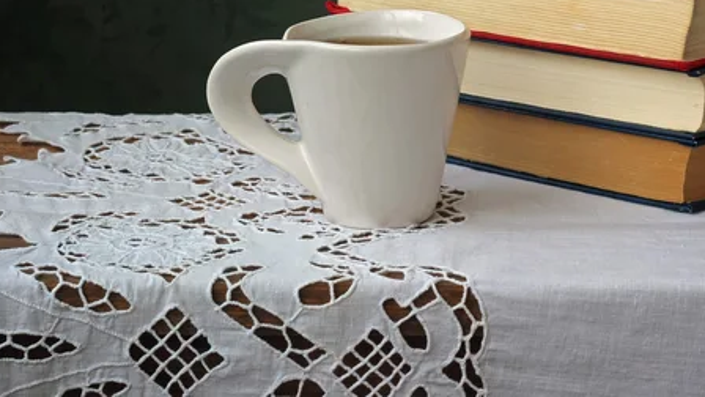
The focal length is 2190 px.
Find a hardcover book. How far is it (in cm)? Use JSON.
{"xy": [608, 0], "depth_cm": 88.2}
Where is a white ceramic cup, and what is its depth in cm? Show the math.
Location: (354, 111)
Edges: (210, 82), (449, 126)
Size in the image = √((449 - 210)² + (126 - 82)²) = 243 px
True size ≈ 9.4 cm
Depth = focal length · true size / size in the image = 2190 · 9.4 / 243 = 84.7 cm
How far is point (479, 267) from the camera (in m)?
0.809
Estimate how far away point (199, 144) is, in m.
0.955
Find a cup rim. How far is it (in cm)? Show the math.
Location: (365, 14)
Edges: (284, 33), (469, 30)
Size in the image = √((469 - 284)² + (33 - 30)²) = 185 px
True size ≈ 7.4 cm
Depth = focal length · true size / size in the image = 2190 · 7.4 / 185 = 87.6 cm
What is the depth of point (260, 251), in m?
0.822
